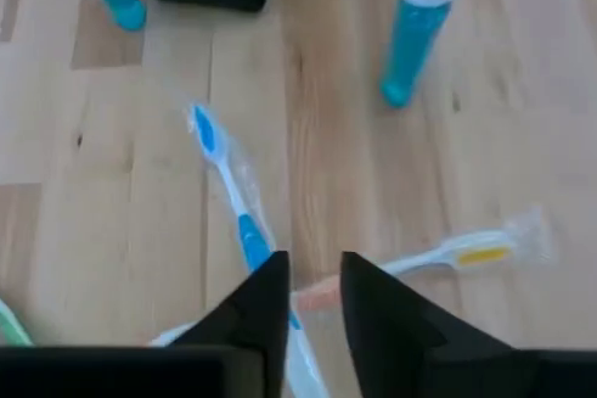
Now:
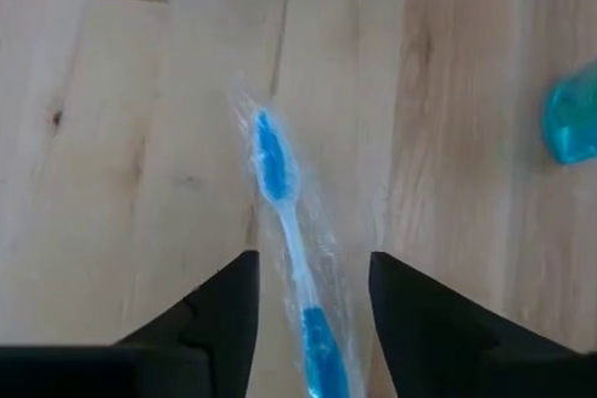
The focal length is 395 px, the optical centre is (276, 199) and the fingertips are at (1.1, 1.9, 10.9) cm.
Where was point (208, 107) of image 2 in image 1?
[169, 118]
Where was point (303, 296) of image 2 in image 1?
[237, 211]
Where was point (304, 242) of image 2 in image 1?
[235, 181]
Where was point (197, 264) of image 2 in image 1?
[171, 211]
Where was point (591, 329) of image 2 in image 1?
[437, 205]
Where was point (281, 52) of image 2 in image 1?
[211, 79]
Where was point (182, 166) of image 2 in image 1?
[157, 154]
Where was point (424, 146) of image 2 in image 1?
[308, 113]
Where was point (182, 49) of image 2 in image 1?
[152, 88]
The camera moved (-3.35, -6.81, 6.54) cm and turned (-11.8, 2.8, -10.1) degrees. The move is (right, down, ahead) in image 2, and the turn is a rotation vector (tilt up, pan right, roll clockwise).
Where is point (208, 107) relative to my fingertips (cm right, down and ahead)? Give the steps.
Match in image 1: (169, 118)
Lens distortion: small
Corrected for the turn = (169, 118) rotated by (11.8, -2.8, 10.1) degrees = (164, 5)
Shift in y = 5 - 107 = -102 px
Pixels from centre = 5 - 199 = -194 px
Depth = (focal length × move down - pixels from centre × move ahead) / shift = (395 × (-6.81) - (-194) × 6.54) / (-102) = (-2689.95 - (-1268.76)) / (-102) = -1421.19 / (-102) = 13.9 cm
Right of the camera = (x - centre x) × depth / focal length = (208 - 276) × 13.9 / 395 = -2.4 cm
Down from the camera = (y - centre y) × depth / focal length = (107 - 199) × 13.9 / 395 = -3.2 cm
Offset = (right, down, depth) - fingertips = (-2.4, -3.2, 13.9) - (1.1, 1.9, 10.9) = (-3.5, -5.1, 3.0) cm
If I closed now, would that point be between the fingertips? no
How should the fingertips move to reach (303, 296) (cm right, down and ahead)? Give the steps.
Match in image 1: (237, 211)
Lens distortion: small
Corrected for the turn = (237, 211) rotated by (11.8, -2.8, 10.1) degrees = (222, 120)
Shift in y = 120 - 296 = -176 px
Pixels from centre = 120 - 199 = -79 px
Depth = (focal length × move down - pixels from centre × move ahead) / shift = (395 × (-6.81) - (-79) × 6.54) / (-176) = (-2689.95 - (-516.66)) / (-176) = -2173.29 / (-176) = 12.3 cm
Right of the camera = (x - centre x) × depth / focal length = (303 - 276) × 12.3 / 395 = 0.8 cm
Down from the camera = (y - centre y) × depth / focal length = (296 - 199) × 12.3 / 395 = 3.0 cm
Offset = (right, down, depth) - fingertips = (0.8, 3.0, 12.3) - (1.1, 1.9, 10.9) = (-0.3, 1.1, 1.4) cm
If I closed now, would that point be between the fingertips? maybe
